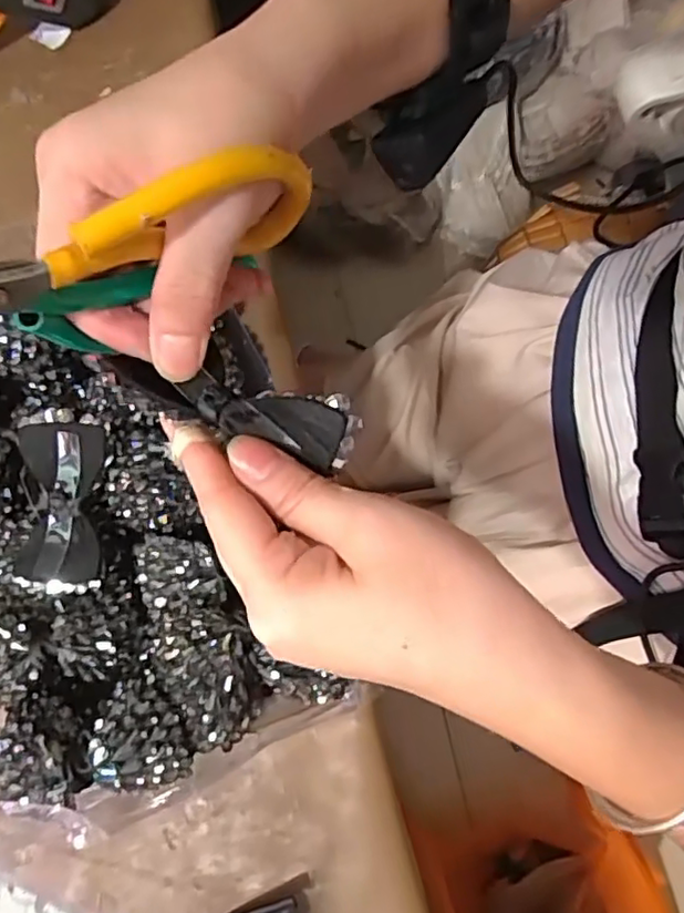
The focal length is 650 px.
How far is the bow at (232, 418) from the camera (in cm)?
22.8
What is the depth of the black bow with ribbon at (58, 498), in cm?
34.6
